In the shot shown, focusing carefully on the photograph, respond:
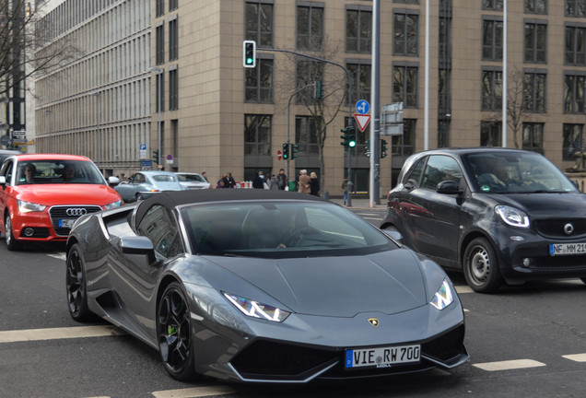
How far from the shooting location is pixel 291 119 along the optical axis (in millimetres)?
55062

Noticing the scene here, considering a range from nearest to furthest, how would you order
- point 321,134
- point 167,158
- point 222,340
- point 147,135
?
1. point 222,340
2. point 321,134
3. point 167,158
4. point 147,135

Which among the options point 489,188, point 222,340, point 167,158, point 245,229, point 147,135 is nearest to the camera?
point 222,340

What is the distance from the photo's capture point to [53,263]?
40.4 feet

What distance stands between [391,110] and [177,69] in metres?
33.2

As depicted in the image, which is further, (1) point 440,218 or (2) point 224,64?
(2) point 224,64

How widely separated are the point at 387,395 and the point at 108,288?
2.66 metres

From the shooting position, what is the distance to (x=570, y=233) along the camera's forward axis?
9.16 metres

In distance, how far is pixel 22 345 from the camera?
641 cm

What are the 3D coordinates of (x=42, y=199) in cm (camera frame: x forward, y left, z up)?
(1384, 404, -1)

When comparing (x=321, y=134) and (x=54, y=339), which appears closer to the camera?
(x=54, y=339)

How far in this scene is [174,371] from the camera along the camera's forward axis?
523cm

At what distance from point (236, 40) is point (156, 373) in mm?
50276

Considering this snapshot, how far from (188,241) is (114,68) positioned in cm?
7593

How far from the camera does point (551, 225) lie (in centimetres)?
911

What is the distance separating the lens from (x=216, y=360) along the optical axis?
4.77 meters

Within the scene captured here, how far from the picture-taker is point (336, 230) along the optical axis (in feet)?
19.7

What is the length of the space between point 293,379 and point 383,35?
53.3 m

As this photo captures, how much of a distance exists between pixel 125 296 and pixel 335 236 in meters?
1.61

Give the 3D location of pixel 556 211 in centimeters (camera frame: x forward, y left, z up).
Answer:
(916, -282, -13)

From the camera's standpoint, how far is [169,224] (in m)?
5.96

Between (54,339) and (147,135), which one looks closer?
(54,339)

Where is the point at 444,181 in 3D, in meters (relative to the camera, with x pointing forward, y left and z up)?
(10.16, -1.80, 0.21)
